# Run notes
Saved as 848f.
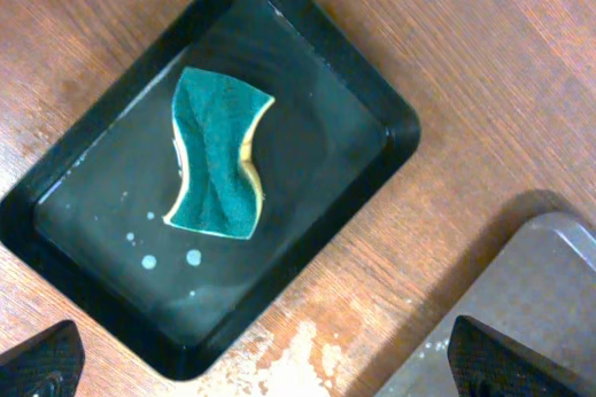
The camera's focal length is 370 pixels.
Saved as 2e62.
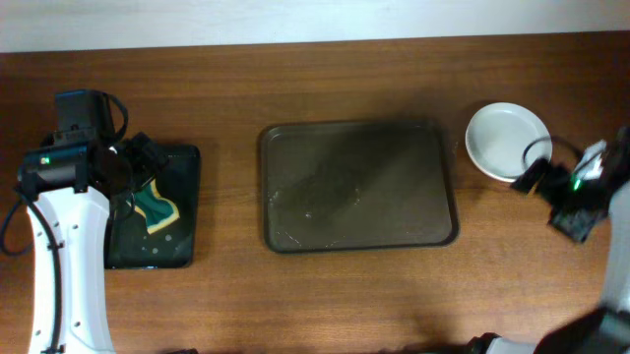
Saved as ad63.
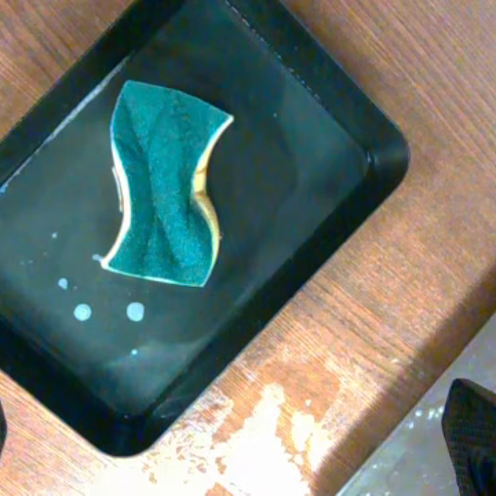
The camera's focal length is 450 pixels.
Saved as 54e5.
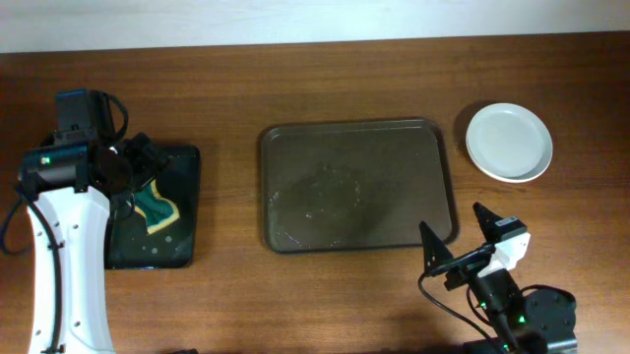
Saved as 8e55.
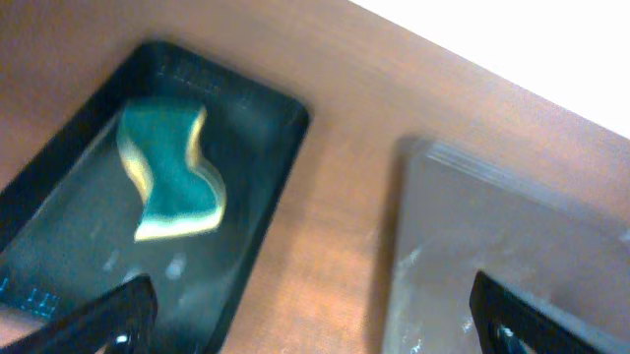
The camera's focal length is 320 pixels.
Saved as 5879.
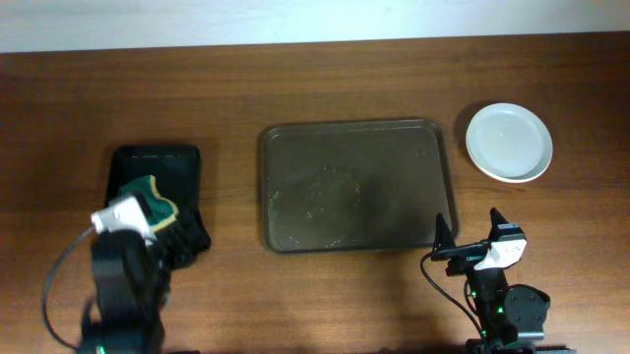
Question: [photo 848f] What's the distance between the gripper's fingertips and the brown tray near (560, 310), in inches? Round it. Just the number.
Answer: 15

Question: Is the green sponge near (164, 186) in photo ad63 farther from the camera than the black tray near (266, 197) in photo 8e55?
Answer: No.

